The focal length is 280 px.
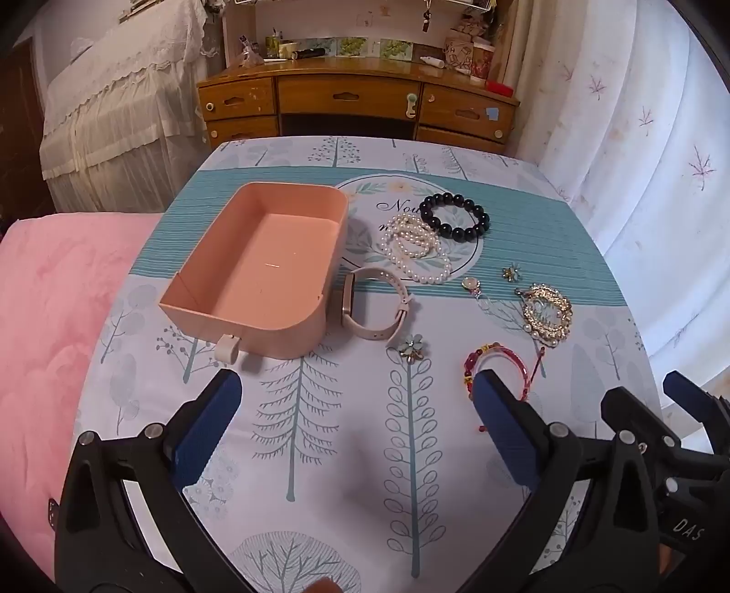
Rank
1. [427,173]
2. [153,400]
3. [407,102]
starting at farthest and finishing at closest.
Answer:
[407,102], [427,173], [153,400]

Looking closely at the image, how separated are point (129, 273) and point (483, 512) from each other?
1.421ft

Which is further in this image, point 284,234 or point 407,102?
point 407,102

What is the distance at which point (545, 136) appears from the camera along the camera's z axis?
0.584 m

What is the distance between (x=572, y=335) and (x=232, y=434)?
33.6cm

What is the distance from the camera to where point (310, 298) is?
0.250m

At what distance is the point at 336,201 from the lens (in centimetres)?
29.2

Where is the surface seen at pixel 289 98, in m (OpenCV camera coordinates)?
(-0.240, -0.663, 0.806)

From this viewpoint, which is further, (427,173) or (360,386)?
(427,173)

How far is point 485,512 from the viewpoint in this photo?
14.0cm

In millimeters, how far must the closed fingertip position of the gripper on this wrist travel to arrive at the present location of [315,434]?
92

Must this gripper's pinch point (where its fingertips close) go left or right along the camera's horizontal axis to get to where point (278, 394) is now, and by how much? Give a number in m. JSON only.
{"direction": "left", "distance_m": 0.060}

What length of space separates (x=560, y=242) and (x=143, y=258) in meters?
0.566

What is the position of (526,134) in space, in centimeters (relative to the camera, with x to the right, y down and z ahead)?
(54.2, -49.0, 68.5)

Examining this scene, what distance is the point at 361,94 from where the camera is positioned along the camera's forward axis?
780 mm

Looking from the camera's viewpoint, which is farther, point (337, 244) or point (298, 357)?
point (337, 244)

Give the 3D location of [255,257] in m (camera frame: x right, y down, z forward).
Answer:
(-0.108, -0.031, 0.279)

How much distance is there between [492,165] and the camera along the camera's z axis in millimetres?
450

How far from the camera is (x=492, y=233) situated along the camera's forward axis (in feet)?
1.058

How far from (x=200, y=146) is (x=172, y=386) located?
3.864 feet

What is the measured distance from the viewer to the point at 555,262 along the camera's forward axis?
0.984 ft

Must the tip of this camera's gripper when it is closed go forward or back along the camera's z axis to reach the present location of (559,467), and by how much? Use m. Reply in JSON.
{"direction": "back", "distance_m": 0.083}

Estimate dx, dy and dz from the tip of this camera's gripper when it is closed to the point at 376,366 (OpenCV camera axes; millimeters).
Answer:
(15, 28, 85)

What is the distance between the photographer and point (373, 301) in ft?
0.831

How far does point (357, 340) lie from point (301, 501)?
0.448 feet

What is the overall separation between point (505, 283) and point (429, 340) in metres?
0.117

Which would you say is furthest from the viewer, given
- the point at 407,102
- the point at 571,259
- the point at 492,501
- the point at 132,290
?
the point at 407,102
